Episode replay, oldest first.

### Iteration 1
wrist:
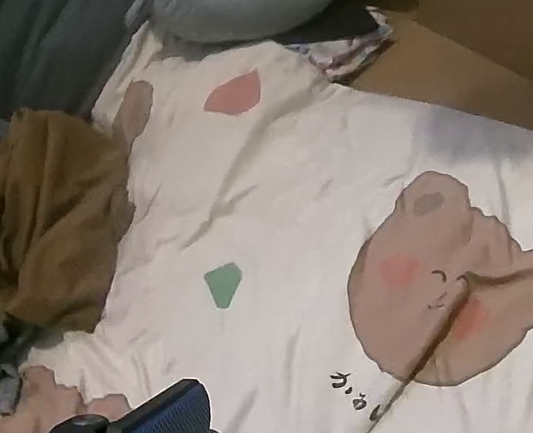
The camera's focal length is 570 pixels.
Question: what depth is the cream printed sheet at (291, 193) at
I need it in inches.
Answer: 24.4

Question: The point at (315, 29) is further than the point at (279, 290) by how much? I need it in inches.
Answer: 6.8


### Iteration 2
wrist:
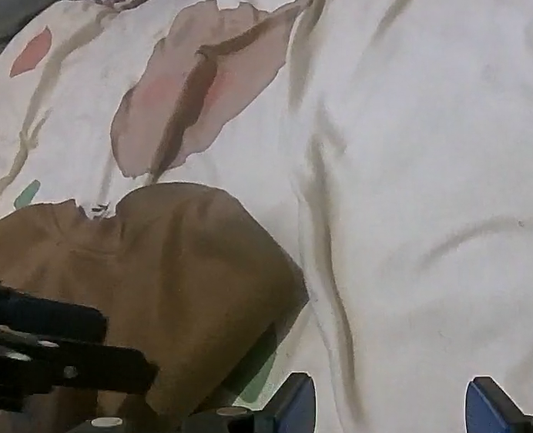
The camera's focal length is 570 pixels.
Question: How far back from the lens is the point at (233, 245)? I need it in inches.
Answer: 10.3

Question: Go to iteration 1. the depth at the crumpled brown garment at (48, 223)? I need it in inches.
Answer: 25.3

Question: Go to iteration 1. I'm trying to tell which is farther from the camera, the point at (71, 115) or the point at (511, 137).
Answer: point at (71, 115)

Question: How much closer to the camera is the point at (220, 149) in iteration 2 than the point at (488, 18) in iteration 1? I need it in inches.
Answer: 10.8

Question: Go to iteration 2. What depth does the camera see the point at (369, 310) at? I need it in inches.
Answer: 9.3

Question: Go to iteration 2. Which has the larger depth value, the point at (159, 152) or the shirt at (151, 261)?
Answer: point at (159, 152)

